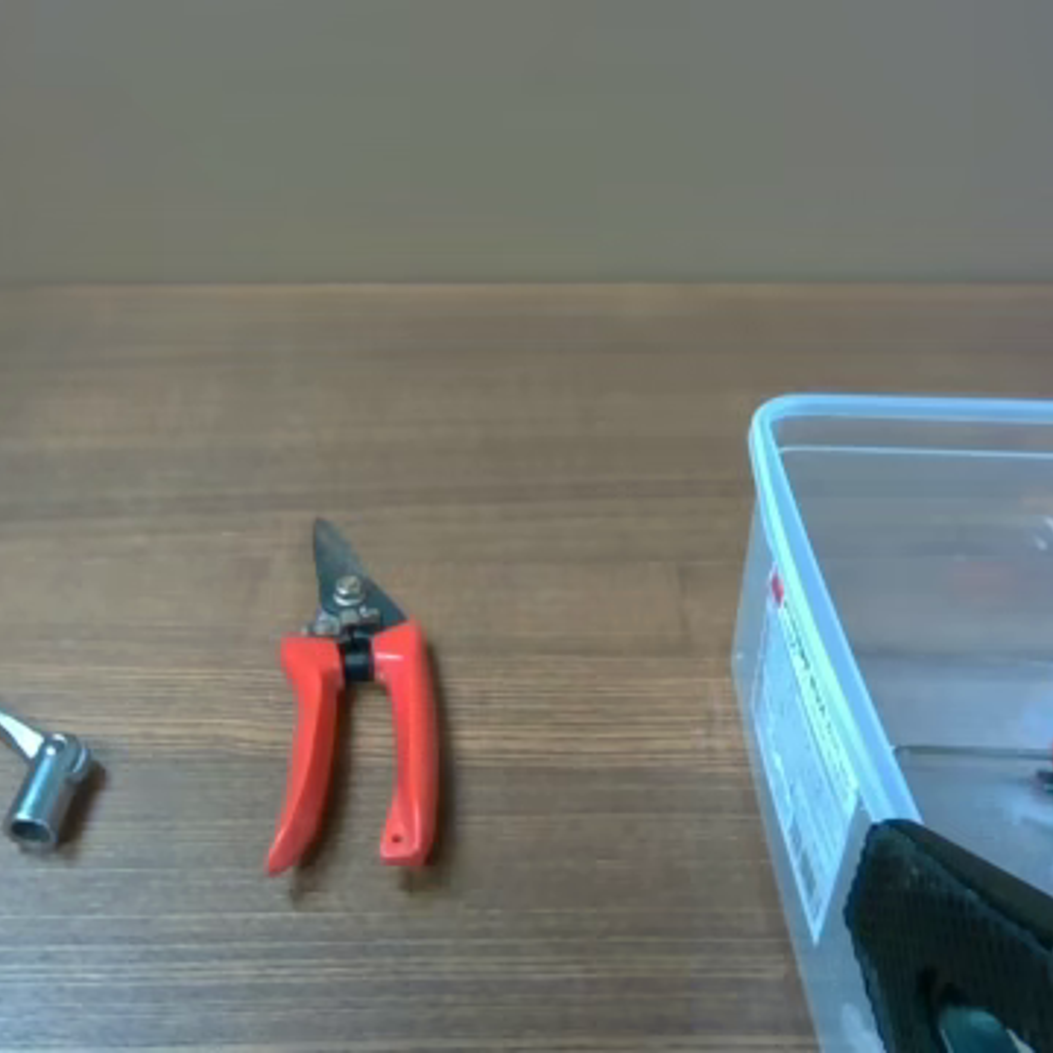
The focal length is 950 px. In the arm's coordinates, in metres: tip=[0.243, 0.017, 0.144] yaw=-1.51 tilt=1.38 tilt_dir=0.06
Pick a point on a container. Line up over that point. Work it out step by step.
Container: at (1048, 568)
Where the gripper would land: below the picture
Gap right in the picture ≈ 0.210 m
Gap up in the picture ≈ 0.185 m
Picture right, in the arm's axes = (cos(yaw), sin(yaw)) = (cos(-1.51), sin(-1.51)) = (0.061, -0.998)
Picture up, in the arm's axes = (-sin(yaw), cos(yaw)) = (0.998, 0.061)
Move = gap right × picture right + gap up × picture up = 0.210 × (0.061, -0.998) + 0.185 × (0.998, 0.061) = (0.197, -0.198) m
Goal = tip + move = (0.243, 0.017) + (0.197, -0.198) = (0.440, -0.181) m
Distance to move = √(0.197² + (-0.198)²) = 0.279 m
Lined up before the move (within 0.02 m)? 0.279 ≥ 0.02, so no
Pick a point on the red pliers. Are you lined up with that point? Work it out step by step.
Red pliers: at (361, 642)
Where the gripper would land: below the picture
Gap right in the picture ≈ -0.021 m
Gap up in the picture ≈ 0.190 m
Picture right, in the arm's axes = (cos(yaw), sin(yaw)) = (cos(-1.51), sin(-1.51)) = (0.061, -0.998)
Picture up, in the arm's axes = (-sin(yaw), cos(yaw)) = (0.998, 0.061)
Move = gap right × picture right + gap up × picture up = -0.021 × (0.061, -0.998) + 0.190 × (0.998, 0.061) = (0.188, 0.033) m
Goal = tip + move = (0.243, 0.017) + (0.188, 0.033) = (0.431, 0.050) m
Distance to move = √(0.188² + 0.033²) = 0.191 m
Lined up (within 0.02 m)? 0.191 ≥ 0.02, so no
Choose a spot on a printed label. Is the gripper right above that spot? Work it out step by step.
Printed label: at (797, 729)
Where the gripper would land: below the picture
Gap right in the picture ≈ 0.089 m
Gap up in the picture ≈ 0.093 m
Picture right, in the arm's axes = (cos(yaw), sin(yaw)) = (cos(-1.51), sin(-1.51)) = (0.061, -0.998)
Picture up, in the arm's axes = (-sin(yaw), cos(yaw)) = (0.998, 0.061)
Move = gap right × picture right + gap up × picture up = 0.089 × (0.061, -0.998) + 0.093 × (0.998, 0.061) = (0.098, -0.083) m
Goal = tip + move = (0.243, 0.017) + (0.098, -0.083) = (0.341, -0.066) m
Distance to move = √(0.098² + (-0.083)²) = 0.128 m
Lined up (within 0.02 m)? 0.128 ≥ 0.02, so no
